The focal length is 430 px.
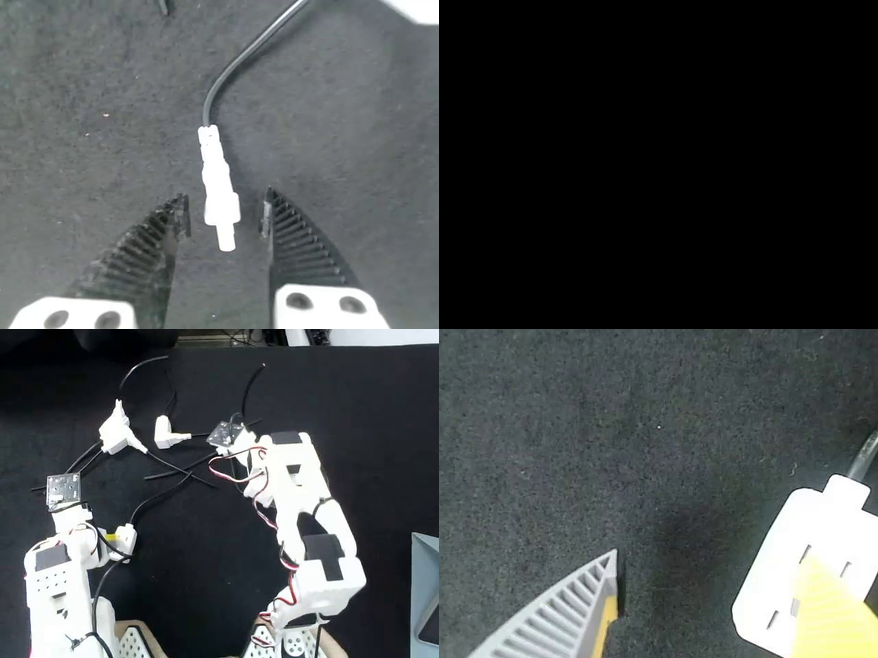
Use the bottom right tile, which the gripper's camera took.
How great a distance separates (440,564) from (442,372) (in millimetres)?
65

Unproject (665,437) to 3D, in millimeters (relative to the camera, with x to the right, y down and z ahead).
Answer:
(2, -18, 141)

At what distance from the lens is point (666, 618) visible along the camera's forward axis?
14.5cm

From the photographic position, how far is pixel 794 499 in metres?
0.122

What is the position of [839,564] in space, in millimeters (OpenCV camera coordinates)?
(48, 19, 117)

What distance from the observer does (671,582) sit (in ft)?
0.473

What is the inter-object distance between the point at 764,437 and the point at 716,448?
0.62 inches

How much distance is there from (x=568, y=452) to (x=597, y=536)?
0.030 m

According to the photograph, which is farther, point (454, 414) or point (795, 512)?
point (454, 414)

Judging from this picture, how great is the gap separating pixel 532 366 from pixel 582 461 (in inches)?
1.38

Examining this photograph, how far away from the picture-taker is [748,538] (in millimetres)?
143

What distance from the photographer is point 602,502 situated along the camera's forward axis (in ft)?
0.469

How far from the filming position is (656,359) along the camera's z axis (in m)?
0.139

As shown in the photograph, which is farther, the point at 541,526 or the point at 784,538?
the point at 541,526

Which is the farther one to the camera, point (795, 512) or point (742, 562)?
point (742, 562)

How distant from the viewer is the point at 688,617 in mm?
145

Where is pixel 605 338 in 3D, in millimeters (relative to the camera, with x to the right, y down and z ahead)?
(-17, -51, 139)

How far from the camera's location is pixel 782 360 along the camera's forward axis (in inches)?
5.46

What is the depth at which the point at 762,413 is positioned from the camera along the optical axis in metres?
0.140

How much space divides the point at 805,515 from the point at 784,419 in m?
0.036

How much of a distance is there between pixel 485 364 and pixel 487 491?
0.042m
